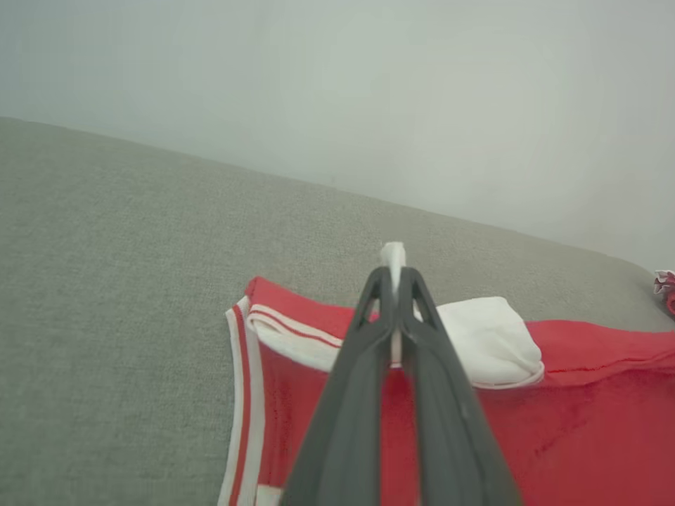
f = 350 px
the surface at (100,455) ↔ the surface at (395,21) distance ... 53.5 centimeters.
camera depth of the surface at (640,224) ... 71.7 centimeters.
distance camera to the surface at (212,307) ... 22.4 centimeters.
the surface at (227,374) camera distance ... 19.3 centimeters.
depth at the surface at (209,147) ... 54.4 centimeters.
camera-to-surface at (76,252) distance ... 23.4 centimeters.
